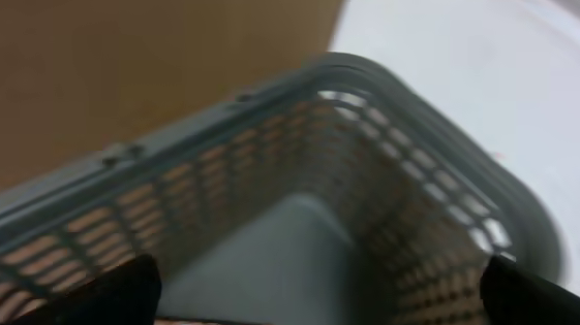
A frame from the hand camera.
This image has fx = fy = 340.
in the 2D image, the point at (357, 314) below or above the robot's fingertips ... Below.
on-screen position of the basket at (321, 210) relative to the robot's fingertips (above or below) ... Above.
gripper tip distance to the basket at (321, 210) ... 17.5in.
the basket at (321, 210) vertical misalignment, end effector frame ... 9.6in down.
